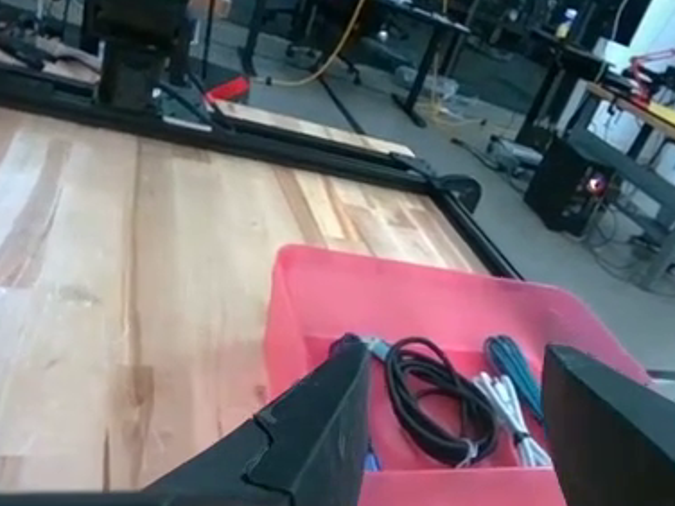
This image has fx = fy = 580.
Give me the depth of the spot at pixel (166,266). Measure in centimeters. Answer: 44 cm
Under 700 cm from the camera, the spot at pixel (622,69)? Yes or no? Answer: yes
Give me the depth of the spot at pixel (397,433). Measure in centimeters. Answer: 36 cm
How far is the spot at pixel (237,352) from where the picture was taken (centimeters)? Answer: 39 cm
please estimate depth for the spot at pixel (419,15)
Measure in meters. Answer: 4.22 m
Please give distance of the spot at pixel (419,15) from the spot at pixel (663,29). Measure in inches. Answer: 75 in
